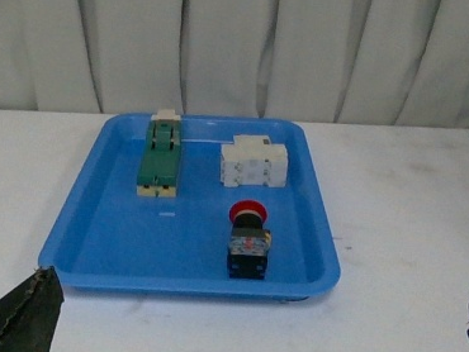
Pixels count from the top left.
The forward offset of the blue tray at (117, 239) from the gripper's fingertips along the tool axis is 33 cm.
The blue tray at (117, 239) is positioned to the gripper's left.
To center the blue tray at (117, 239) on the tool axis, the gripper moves 10 cm left and 25 cm down.
